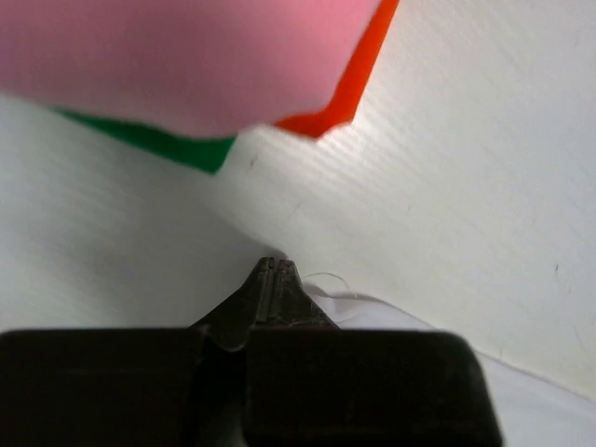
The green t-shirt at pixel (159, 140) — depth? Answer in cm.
Depth: 11.5 centimetres.

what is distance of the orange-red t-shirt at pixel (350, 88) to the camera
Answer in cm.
Somewhere near 11.6 centimetres.

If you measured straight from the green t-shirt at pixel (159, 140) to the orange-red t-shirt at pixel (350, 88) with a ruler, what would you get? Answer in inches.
2.5 inches

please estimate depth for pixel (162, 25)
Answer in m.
Close to 0.065 metres.

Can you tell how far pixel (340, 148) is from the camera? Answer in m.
0.141 metres.

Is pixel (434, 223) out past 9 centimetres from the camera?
yes

